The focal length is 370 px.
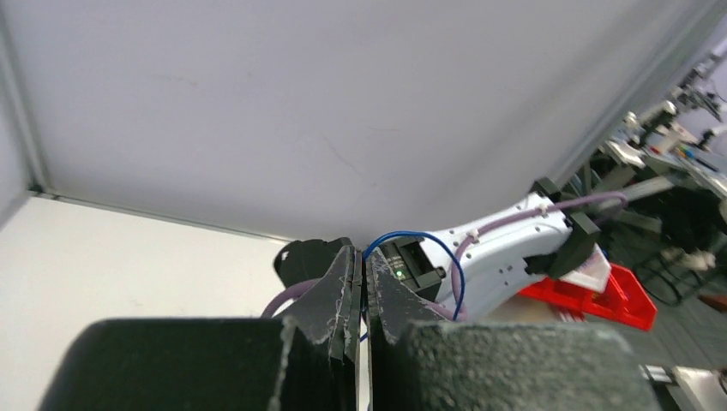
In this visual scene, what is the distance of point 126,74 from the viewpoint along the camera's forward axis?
1.994ft

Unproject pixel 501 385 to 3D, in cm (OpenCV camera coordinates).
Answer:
(1.1, 1.4, 3.0)

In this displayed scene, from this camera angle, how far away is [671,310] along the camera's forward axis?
8.220 ft

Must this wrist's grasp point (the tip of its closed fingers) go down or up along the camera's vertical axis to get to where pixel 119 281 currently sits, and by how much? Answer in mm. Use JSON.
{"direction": "down", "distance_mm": 107}

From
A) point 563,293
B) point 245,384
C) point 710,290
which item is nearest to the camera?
point 245,384

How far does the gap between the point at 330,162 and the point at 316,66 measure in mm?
196

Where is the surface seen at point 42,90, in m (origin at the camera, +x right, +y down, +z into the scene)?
(-0.546, -0.199, 0.615)

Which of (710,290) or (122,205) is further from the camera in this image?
(710,290)

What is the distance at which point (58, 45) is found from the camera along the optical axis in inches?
22.43

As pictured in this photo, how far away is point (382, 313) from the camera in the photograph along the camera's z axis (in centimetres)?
7.9

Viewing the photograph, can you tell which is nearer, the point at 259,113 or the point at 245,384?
the point at 245,384

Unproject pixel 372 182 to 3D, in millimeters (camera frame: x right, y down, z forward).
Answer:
(8, -56, 794)

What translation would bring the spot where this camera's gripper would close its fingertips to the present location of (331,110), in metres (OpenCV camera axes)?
(-0.066, -0.197, 0.528)

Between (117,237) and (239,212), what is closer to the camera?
(117,237)

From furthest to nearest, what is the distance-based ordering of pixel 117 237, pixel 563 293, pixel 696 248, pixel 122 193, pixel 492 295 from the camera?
pixel 696 248, pixel 563 293, pixel 122 193, pixel 117 237, pixel 492 295

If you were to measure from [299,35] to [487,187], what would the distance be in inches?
19.59

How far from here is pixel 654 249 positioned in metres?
2.94

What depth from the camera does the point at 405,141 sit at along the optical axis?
73.1cm

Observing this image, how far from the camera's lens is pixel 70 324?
56.7 centimetres

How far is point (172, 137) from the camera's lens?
0.69 metres

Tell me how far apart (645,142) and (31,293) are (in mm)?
2958

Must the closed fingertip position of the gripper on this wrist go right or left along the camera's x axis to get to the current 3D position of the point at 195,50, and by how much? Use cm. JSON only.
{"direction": "left", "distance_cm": 27.6}

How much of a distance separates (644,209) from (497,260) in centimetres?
319.9

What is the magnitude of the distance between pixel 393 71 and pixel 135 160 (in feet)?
1.71

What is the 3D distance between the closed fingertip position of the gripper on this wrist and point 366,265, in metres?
0.03

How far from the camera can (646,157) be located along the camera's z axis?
235.1 centimetres

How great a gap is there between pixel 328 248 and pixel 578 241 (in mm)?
286
